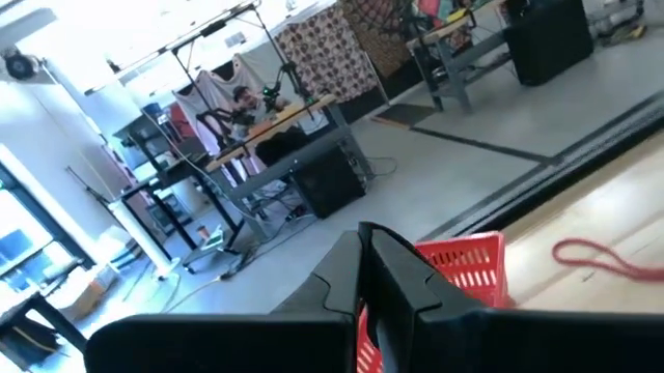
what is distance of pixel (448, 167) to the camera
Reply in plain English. The camera is 2.65 m from pixel (448, 167).
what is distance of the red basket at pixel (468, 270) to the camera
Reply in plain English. The camera is 0.32 m from the red basket at pixel (468, 270).
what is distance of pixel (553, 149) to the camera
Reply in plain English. The camera is 2.14 m from pixel (553, 149).
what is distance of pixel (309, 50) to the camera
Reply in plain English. The camera is 4.72 m from pixel (309, 50).
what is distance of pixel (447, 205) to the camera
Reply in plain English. The camera is 2.18 m from pixel (447, 205).
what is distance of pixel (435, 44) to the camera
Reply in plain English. The camera is 3.51 m from pixel (435, 44).
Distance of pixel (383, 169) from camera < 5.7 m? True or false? True
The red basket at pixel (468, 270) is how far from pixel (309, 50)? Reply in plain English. The distance is about 4.88 m.
